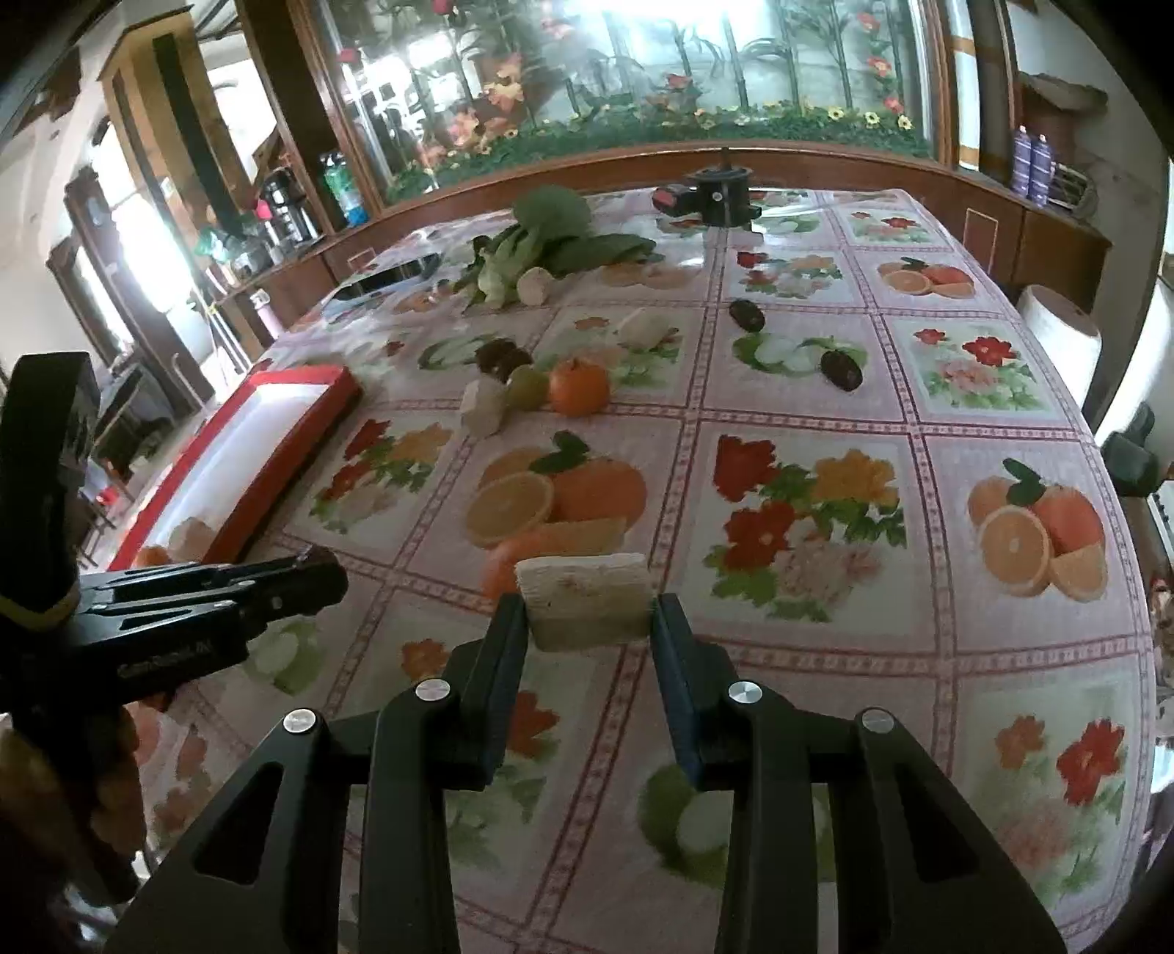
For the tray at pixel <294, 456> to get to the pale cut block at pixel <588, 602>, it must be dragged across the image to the right.
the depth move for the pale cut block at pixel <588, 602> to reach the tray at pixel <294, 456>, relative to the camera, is farther
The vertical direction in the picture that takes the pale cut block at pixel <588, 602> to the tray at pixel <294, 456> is up.
